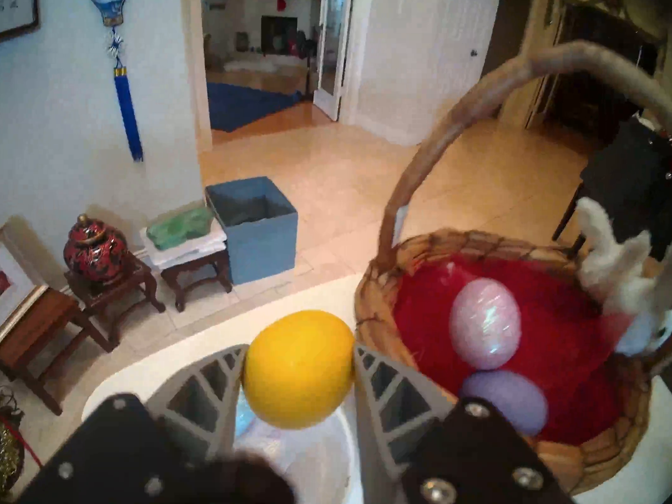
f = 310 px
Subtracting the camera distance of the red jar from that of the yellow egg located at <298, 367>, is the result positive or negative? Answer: negative
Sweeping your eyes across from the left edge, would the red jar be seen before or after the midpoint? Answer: before
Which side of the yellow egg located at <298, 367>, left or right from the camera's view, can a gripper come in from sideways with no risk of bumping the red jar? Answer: right
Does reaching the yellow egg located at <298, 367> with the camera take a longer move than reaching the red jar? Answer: no
